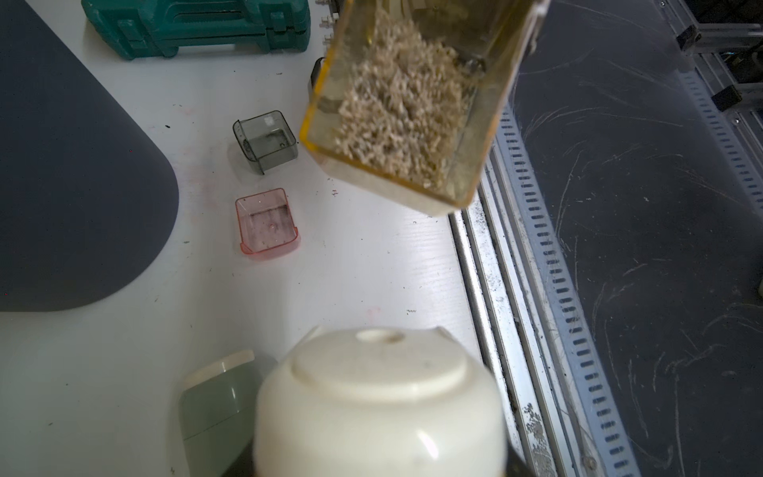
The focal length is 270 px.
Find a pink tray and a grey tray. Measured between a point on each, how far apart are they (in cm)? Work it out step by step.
Pink tray: at (266, 224), depth ≈ 29.5 cm
Grey tray: at (266, 143), depth ≈ 32.0 cm
Difference in the image plane ≈ 9.4 cm
Depth difference = 32.0 - 29.5 = 2.5 cm
Straight-line distance = √(difference in the image plane² + depth difference²) = √(9.4² + 2.5²) = 9.7 cm
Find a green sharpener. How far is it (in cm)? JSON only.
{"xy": [219, 401], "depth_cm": 17.6}
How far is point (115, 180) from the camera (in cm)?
20.8
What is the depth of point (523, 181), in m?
0.356
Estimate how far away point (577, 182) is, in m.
0.365
